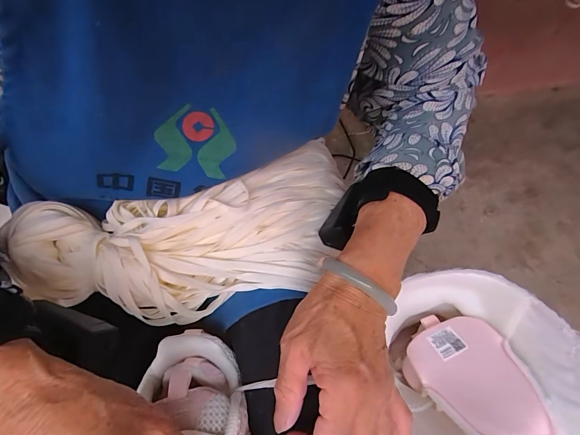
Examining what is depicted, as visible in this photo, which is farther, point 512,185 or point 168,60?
point 512,185

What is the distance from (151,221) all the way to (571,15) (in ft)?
5.45

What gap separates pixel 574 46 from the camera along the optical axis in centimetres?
122.9

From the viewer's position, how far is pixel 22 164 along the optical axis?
0.925 ft

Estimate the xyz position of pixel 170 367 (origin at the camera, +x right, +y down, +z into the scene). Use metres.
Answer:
(-0.106, 0.132, 0.285)

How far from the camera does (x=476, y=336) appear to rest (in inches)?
12.34

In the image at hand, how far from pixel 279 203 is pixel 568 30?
60.48 inches

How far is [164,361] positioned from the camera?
0.920 feet

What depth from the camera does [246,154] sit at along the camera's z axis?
0.958 feet

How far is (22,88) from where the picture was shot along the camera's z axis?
0.682 ft

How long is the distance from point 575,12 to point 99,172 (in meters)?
1.71

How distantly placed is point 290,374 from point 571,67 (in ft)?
5.01

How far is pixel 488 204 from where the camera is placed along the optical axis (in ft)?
2.78

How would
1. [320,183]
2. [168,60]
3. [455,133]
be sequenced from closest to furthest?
[168,60]
[455,133]
[320,183]

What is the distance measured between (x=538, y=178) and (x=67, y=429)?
107.7 cm

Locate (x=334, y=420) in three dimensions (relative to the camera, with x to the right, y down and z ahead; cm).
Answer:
(2.5, 11.7, 19.2)

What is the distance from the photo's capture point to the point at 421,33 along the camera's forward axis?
251 millimetres

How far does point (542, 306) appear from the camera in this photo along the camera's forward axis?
279mm

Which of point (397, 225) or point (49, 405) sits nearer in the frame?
point (49, 405)

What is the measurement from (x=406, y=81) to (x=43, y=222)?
33.5cm

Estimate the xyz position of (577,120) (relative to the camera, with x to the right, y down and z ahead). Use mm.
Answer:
(876, -297, 1065)

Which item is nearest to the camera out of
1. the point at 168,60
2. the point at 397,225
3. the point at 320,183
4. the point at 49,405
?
the point at 49,405
